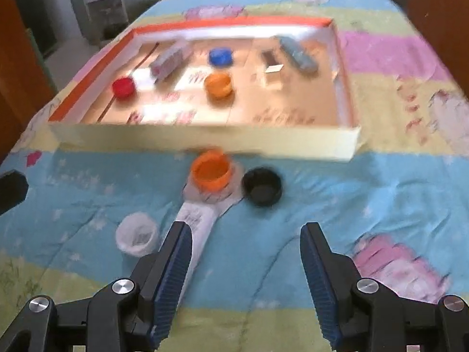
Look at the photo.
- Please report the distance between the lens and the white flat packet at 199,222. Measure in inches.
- about 7.6 in
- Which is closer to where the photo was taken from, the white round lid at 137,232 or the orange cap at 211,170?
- the white round lid
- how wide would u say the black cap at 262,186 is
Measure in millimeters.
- about 29 mm
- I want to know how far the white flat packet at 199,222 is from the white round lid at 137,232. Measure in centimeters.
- about 4.6 cm
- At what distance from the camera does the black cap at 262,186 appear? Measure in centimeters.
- about 21.2 cm
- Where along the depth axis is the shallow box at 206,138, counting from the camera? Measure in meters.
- about 0.237 m
